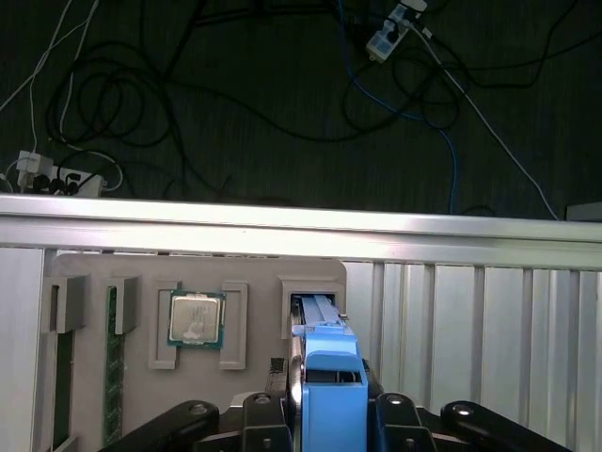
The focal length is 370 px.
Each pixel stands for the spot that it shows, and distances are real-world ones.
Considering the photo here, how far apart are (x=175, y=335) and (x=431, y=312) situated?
0.184 metres

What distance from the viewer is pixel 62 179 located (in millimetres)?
1034

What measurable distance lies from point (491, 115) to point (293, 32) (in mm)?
629

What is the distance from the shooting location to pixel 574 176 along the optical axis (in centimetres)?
110.1

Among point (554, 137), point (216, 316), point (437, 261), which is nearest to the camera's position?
point (216, 316)

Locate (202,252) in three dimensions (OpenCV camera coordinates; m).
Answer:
(-0.071, 0.016, 0.269)

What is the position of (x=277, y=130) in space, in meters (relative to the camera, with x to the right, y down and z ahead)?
(-0.066, -0.286, 1.065)

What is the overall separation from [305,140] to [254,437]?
3.364 ft

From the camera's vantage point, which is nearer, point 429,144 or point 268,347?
point 268,347

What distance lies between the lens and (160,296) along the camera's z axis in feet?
0.823

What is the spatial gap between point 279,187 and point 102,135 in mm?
527

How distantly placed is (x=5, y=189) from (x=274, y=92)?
801 mm

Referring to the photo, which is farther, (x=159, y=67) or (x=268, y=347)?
(x=159, y=67)

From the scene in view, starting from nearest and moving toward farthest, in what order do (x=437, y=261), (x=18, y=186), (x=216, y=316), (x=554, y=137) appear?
(x=216, y=316), (x=437, y=261), (x=18, y=186), (x=554, y=137)

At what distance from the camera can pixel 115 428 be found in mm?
247

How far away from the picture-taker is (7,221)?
262mm

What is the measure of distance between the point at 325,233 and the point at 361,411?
169 mm

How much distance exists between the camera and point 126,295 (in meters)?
0.240

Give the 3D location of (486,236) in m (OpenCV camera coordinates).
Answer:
(0.141, 0.005, 0.281)

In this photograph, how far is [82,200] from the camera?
0.868ft

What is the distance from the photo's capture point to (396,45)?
1082 mm

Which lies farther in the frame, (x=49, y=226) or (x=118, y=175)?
(x=118, y=175)

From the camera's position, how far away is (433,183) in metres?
1.084
